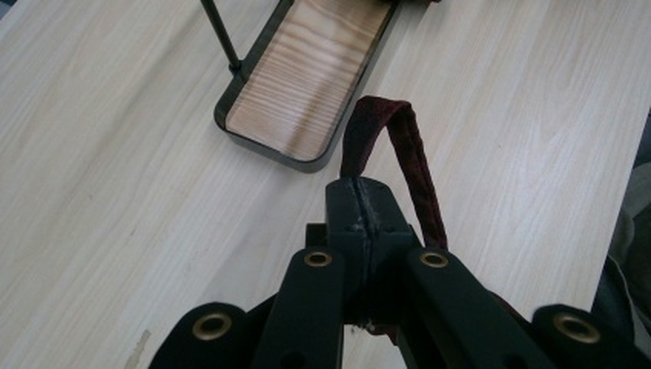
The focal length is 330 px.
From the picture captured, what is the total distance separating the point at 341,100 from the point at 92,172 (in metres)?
0.227

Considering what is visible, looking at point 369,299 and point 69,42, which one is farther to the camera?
point 69,42

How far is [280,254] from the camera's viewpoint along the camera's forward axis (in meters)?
0.264

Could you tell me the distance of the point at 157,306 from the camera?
0.258 m

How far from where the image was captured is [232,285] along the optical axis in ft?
0.850

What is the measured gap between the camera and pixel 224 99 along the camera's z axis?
0.274 meters

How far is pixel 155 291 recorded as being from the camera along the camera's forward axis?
26.1 cm

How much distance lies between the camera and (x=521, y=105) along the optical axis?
0.286m

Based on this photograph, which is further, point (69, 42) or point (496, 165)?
point (69, 42)

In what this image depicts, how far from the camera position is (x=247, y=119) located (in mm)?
285

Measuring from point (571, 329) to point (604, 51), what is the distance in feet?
1.138

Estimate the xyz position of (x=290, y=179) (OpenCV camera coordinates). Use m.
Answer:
(-0.029, -0.005, 0.279)

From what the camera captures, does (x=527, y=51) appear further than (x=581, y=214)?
Yes

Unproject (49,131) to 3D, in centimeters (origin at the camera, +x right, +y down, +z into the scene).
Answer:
(-25.4, -4.9, 30.4)

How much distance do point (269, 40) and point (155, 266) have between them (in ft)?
0.712

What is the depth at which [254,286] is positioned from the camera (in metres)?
0.258

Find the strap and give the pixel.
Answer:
(399, 146)

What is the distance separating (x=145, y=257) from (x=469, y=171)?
0.273 meters
